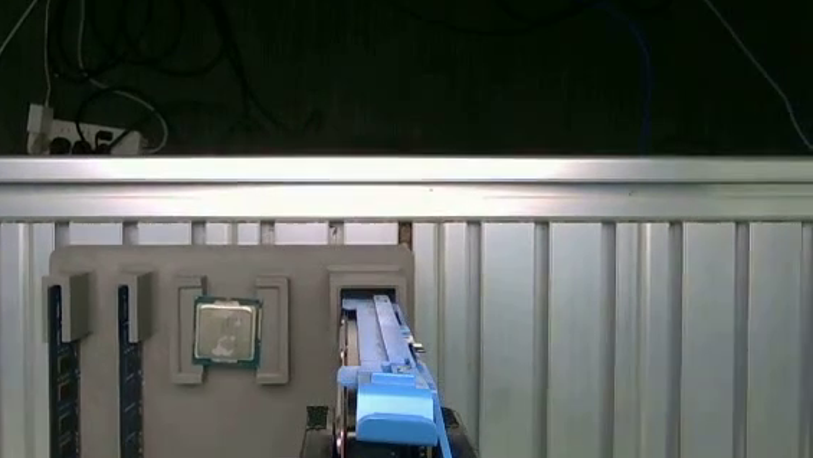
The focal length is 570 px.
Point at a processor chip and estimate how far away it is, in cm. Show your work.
Position in the image: (226, 327)
Edge pixels: (195, 330), (258, 333)
Size in pixels = √((258 - 195)² + (333 - 330)²) = 63 px
Actual size ≈ 3.5 cm
Distance = focal length · actual size / size in pixels = 570 · 3.5 / 63 = 31.7 cm
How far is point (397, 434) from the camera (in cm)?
12.9
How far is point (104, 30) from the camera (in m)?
1.163
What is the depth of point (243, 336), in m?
0.311
